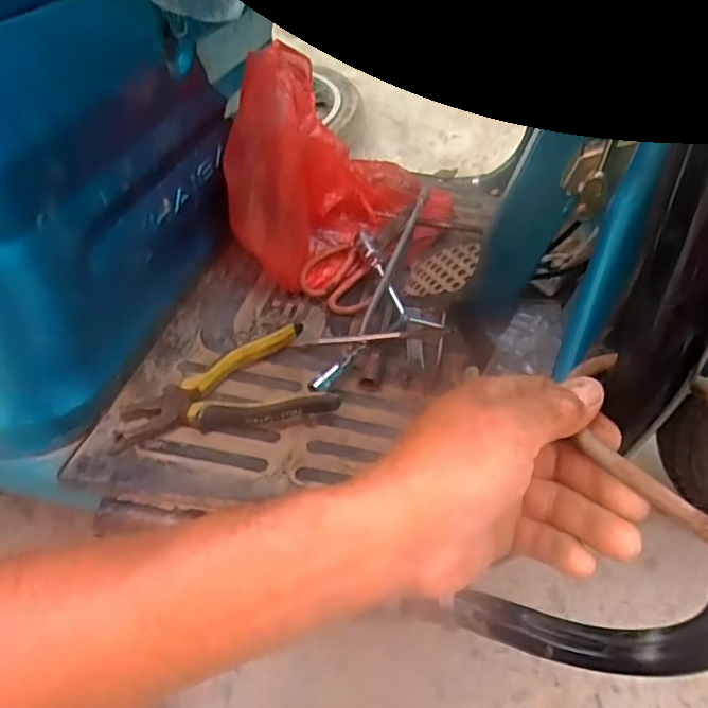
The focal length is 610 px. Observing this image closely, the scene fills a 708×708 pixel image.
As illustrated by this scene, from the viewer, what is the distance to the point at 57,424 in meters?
0.519

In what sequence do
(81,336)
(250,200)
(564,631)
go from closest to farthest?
(564,631) → (81,336) → (250,200)

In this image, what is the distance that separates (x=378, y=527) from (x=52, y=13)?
0.406m

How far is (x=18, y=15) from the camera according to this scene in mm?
388

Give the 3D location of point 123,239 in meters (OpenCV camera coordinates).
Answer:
(-0.204, -0.102, 0.539)

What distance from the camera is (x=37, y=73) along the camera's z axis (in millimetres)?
401

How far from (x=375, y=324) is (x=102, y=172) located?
0.295 m

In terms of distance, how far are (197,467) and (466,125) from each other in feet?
3.891

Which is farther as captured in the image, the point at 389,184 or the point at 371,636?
the point at 389,184

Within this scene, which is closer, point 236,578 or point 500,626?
point 236,578

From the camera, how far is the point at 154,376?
60.5 cm

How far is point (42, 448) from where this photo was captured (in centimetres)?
53.3

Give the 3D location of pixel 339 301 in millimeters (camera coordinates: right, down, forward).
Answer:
(-16, -59, 681)

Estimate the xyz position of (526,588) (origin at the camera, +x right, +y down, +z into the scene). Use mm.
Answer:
(210, 286, 743)

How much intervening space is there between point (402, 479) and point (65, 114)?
1.215 ft

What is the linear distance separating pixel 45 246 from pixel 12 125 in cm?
8.8

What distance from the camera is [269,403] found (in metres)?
0.536

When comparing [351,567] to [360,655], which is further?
[360,655]

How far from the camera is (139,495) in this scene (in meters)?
0.506

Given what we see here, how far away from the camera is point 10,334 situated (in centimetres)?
46.8

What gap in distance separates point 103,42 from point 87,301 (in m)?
0.202

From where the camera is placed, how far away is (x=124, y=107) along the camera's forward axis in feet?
1.695

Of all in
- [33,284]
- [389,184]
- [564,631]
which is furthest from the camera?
[389,184]
